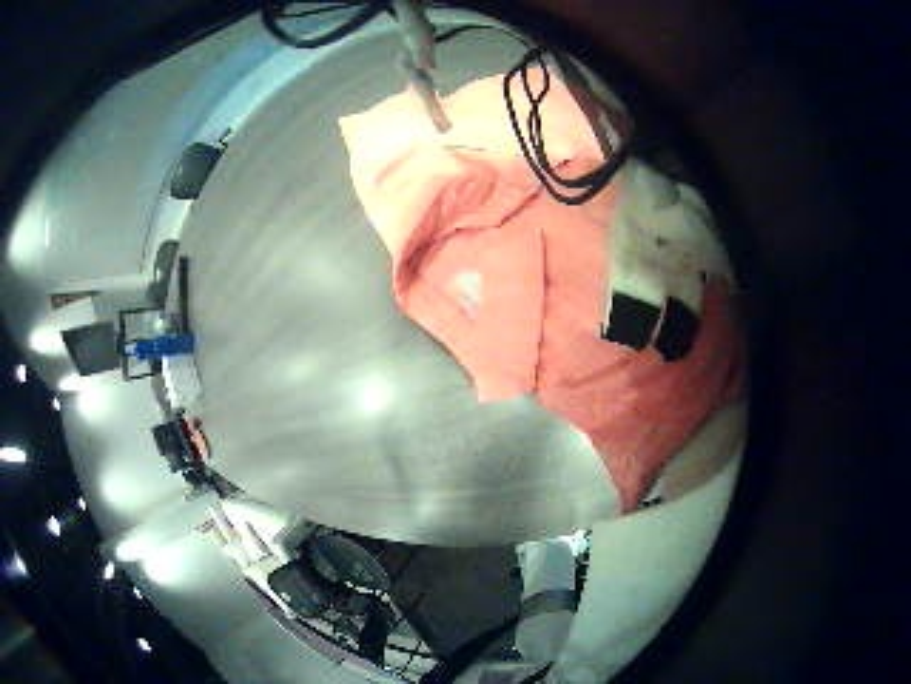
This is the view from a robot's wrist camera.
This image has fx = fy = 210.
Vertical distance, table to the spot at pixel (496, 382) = 21 mm
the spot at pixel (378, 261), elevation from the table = 0 mm
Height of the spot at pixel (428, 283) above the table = 15 mm
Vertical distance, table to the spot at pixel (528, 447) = 0 mm
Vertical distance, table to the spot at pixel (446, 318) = 19 mm
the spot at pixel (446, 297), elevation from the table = 15 mm
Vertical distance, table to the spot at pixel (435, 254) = 16 mm
